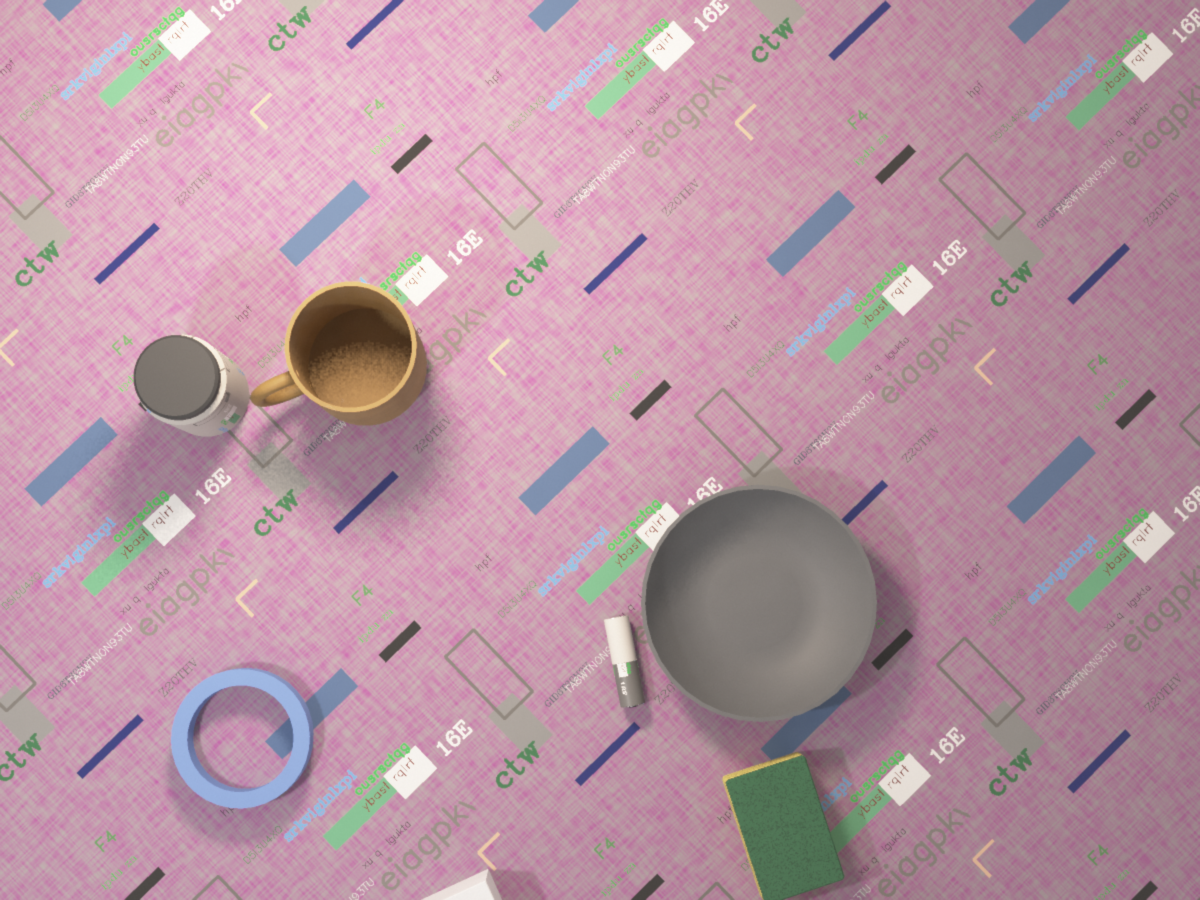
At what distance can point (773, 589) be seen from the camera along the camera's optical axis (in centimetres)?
145.6

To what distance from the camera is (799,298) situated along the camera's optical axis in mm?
1476

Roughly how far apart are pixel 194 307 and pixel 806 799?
573 millimetres

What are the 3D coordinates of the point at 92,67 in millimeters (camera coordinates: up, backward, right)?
(285, -1475, -378)

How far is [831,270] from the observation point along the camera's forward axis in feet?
4.849

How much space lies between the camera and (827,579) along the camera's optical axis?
57.16 inches

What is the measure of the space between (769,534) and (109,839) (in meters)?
0.528

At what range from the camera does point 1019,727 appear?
145.8 centimetres

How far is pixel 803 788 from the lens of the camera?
1416mm

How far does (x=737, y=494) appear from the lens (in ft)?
4.693

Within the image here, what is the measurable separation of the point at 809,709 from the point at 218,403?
0.468 m

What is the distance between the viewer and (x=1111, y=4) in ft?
4.913

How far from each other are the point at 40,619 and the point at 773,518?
0.540 metres

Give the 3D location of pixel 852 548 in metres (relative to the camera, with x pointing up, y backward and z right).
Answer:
(-0.071, -1.431, 0.182)
